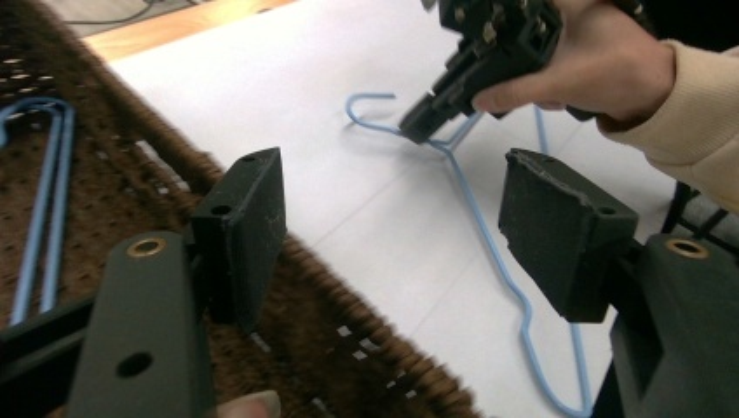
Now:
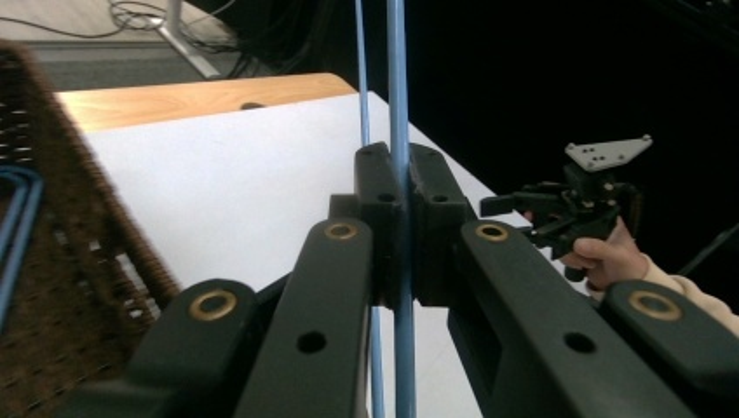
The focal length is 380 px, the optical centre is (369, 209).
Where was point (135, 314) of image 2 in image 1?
[163, 191]
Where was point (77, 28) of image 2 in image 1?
[114, 15]
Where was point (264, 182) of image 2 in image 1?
[288, 75]
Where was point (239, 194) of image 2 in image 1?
[265, 90]
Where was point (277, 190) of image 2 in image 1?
[304, 80]
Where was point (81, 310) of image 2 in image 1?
[130, 211]
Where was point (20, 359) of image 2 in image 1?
[87, 254]
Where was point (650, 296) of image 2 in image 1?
on the gripper
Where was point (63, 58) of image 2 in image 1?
hidden
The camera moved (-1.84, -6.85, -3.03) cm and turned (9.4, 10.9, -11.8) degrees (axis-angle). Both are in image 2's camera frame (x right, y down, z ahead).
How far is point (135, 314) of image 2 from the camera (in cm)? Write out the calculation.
In image 1: (163, 191)
Lens distortion: small
Corrected for the turn = (163, 191) rotated by (-9.4, -10.9, 11.8) degrees = (62, 200)
Disparity in y = 200 - 314 = -114 px
Pixels from centre = 200 - 209 = -9 px
Depth = (focal length · move down - pixels from centre · move ahead) / disparity = (380 · (-6.85) - (-9) · (-3.03)) / (-114) = (-2603 - 27.27) / (-114) = -2630.27 / (-114) = 23.1 cm
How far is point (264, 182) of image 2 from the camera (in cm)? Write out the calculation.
In image 1: (288, 75)
Lens distortion: small
Corrected for the turn = (288, 75) rotated by (-9.4, -10.9, 11.8) degrees = (238, 115)
Disparity in y = 115 - 182 = -67 px
Pixels from centre = 115 - 209 = -94 px
Depth = (focal length · move down - pixels from centre · move ahead) / disparity = (380 · (-6.85) - (-94) · (-3.03)) / (-67) = (-2603 - 284.82) / (-67) = -2887.82 / (-67) = 43.1 cm
